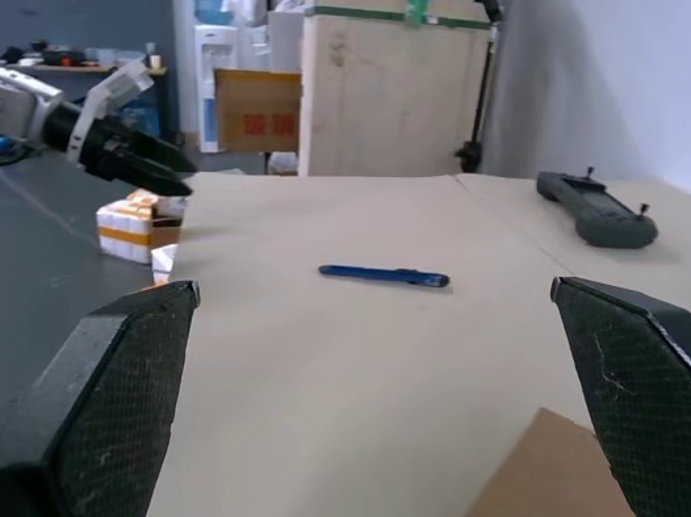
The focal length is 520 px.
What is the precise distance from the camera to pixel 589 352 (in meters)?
0.088

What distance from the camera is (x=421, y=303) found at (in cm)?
44.2

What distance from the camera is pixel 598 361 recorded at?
0.085m

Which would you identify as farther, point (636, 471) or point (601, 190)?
point (601, 190)

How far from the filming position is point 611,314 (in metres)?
0.081

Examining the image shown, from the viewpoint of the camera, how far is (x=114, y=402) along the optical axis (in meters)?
0.067

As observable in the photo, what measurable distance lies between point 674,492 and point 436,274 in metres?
0.411

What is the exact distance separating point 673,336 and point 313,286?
1.290ft

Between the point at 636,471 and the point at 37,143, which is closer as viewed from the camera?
the point at 636,471

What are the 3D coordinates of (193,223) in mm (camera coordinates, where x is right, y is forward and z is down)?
(-154, 536, -36)

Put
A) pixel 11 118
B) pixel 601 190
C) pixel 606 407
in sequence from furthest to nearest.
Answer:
pixel 601 190 > pixel 11 118 > pixel 606 407

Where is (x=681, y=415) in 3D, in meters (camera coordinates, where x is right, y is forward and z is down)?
(0.043, 0.065, 0.020)

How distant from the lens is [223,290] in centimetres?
43.6

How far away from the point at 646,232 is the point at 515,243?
0.152 meters

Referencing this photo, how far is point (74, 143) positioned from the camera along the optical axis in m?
0.482

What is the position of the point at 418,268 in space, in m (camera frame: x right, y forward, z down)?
(0.069, 0.500, 0.009)

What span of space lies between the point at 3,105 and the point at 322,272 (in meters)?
0.313

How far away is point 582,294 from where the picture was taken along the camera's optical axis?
91mm

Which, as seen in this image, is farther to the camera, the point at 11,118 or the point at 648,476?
the point at 11,118

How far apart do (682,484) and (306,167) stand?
0.986m

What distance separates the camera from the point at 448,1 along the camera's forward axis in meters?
0.960

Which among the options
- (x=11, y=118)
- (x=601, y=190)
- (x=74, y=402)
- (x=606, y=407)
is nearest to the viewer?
(x=74, y=402)

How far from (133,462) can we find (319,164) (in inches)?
38.24
